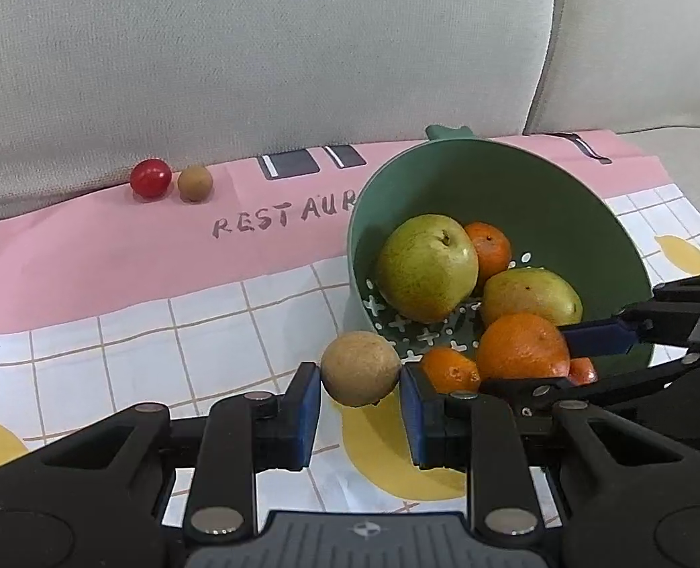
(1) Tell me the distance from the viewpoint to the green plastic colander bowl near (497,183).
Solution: 32.9 centimetres.
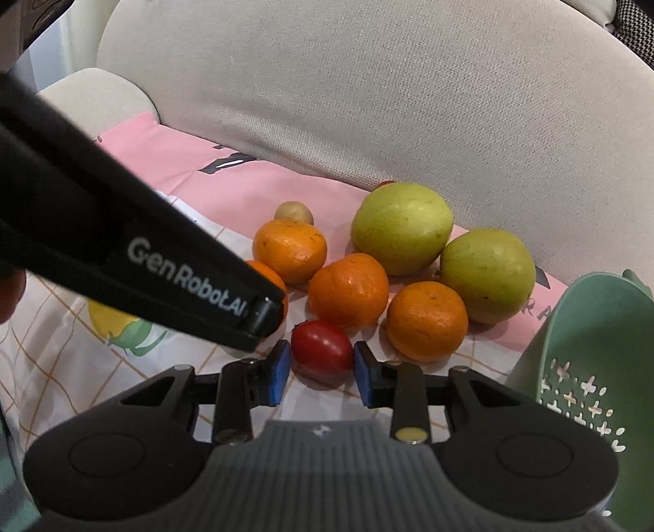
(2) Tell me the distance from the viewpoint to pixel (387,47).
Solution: 21.7 centimetres.
